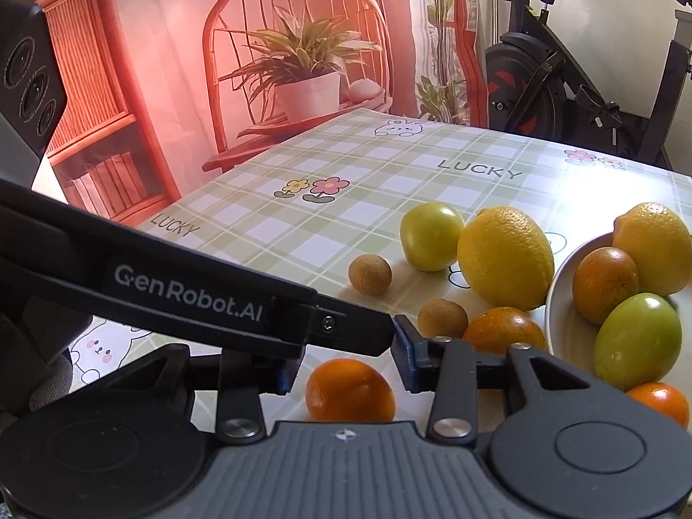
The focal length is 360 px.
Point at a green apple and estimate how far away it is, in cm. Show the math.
Pixel: (430, 231)
Edges: (421, 270), (437, 201)
Size in the image = sqrt((437 - 421)**2 + (270 - 201)**2) = 71 px
True size ~ 4.6 cm
Depth = focal length * true size / size in the image = 360 * 4.6 / 71 = 23.3 cm
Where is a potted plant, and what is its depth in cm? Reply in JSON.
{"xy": [300, 60], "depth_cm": 65.5}
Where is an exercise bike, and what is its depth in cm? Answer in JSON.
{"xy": [540, 93], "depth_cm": 98.3}
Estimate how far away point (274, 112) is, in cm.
68.0
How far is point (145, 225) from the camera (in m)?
0.394
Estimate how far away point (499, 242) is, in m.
0.183
